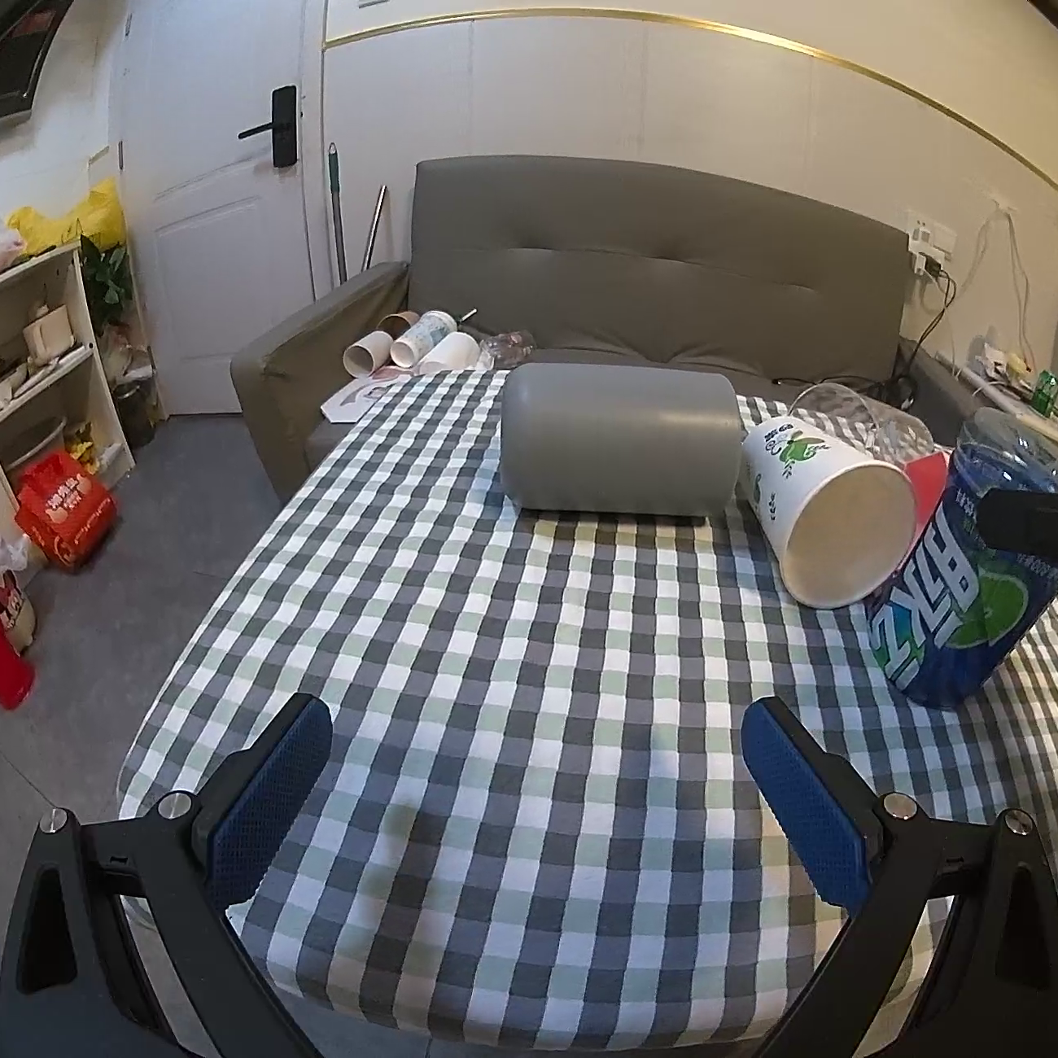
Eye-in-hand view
> Turn this photo 90° to the right: does the white cup at (456, 351) end up below or above the blue bottle cup at (959, 604)? Return JSON.
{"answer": "above"}
> Moving straight from the camera at a steady speed, which of the blue bottle cup at (959, 604) or the grey cylinder at (588, 435) would be reached later? Return JSON.
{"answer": "the grey cylinder"}
> If someone behind the camera can't find the blue bottle cup at (959, 604), should I say check to the left or right of the white cup at (456, 351)? Return JSON.
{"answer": "right"}
> For a time-of-flight sensor at the lens, would the grey cylinder at (588, 435) or the blue bottle cup at (959, 604) return its echo earlier? Answer the blue bottle cup at (959, 604) or the grey cylinder at (588, 435). Return JSON.
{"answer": "the blue bottle cup"}
> Moving rightward in the image from the grey cylinder at (588, 435), is the gripper heading away from or toward the paper cup at (837, 512)? Return JSON.
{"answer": "toward"}
> With zero at the image's left edge, would a horizontal ruler reading at the grey cylinder at (588, 435) exceed one at the paper cup at (837, 512)? Return JSON.
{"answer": "no"}
